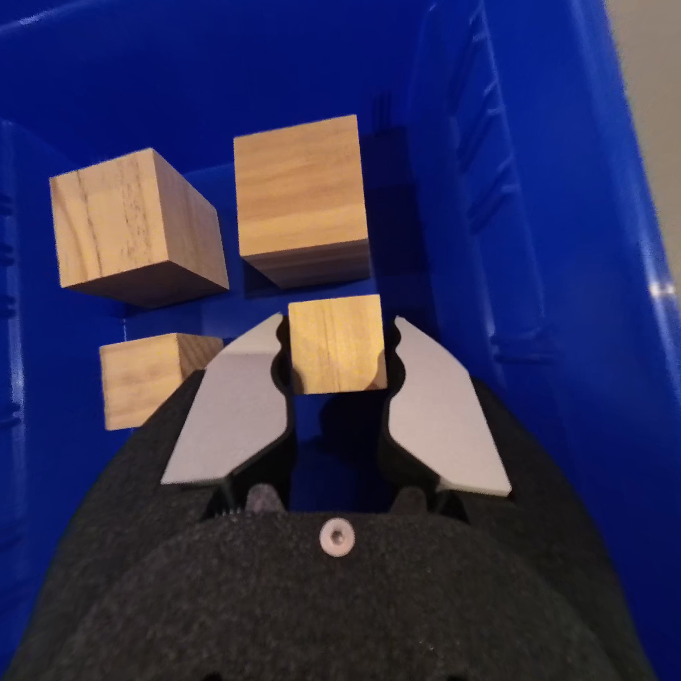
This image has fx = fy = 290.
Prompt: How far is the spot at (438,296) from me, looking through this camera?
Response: 144 millimetres.

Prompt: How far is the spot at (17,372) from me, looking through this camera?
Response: 123 millimetres.

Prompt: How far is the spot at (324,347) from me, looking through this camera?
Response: 117 millimetres.

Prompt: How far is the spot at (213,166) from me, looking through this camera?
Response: 172 millimetres.

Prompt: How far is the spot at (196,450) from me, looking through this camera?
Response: 67 millimetres.

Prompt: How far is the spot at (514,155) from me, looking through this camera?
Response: 76 millimetres.

